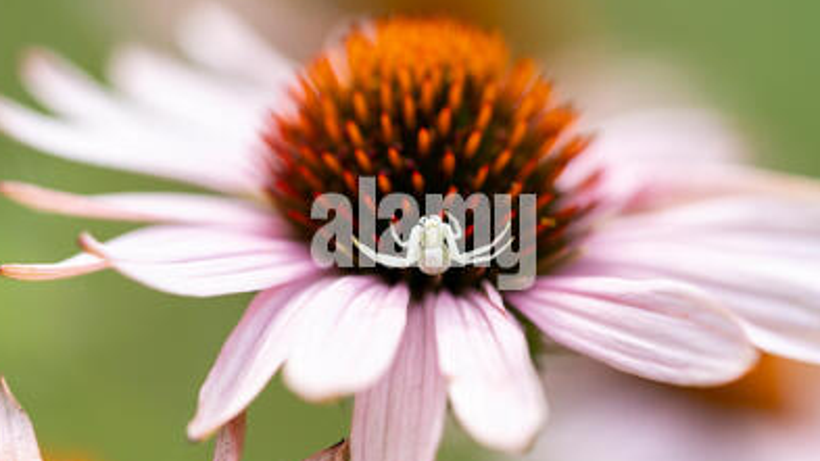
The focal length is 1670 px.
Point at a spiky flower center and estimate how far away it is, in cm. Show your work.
Position in the image: (424, 130)
Endpoints: (278, 117), (583, 147)
Span in pixels = √((583 − 278)² + (147 − 117)²) = 306 px
True span ≈ 3.1 cm
Distance = focal length × true span ÷ span in pixels = 1670 × 3.1 ÷ 306 = 16.9 cm
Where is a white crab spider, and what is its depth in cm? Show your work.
Position in the image: (437, 247)
Endpoints: (359, 251), (510, 243)
Span in pixels = √((510 − 359)² + (251 − 243)²) = 151 px
True span ≈ 1.3 cm
Distance = focal length × true span ÷ span in pixels = 1670 × 1.3 ÷ 151 = 14.4 cm
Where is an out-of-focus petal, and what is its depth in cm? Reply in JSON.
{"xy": [124, 130], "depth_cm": 18.5}
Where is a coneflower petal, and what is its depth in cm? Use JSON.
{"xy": [147, 207], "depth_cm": 15.9}
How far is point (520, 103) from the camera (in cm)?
17.4
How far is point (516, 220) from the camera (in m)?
0.159
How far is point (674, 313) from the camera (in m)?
0.143
